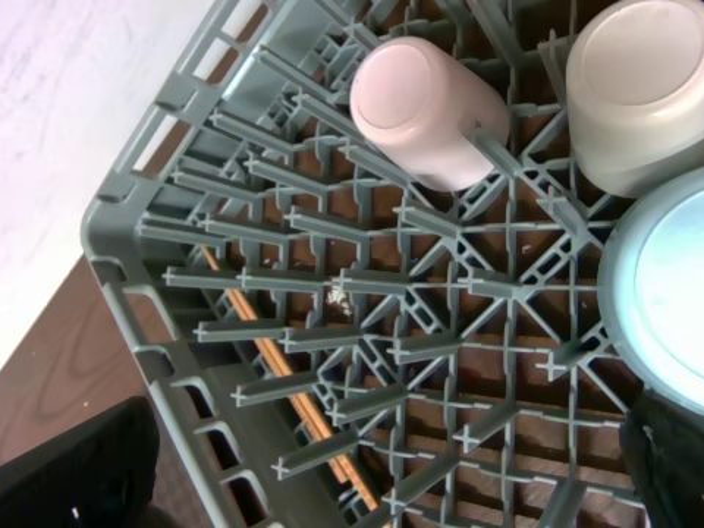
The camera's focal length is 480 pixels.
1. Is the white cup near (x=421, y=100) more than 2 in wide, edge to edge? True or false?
True
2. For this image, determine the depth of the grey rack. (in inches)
14.1 in
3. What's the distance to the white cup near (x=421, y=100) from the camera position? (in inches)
9.3 in
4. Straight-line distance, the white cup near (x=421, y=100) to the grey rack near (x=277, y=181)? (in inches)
6.3 in
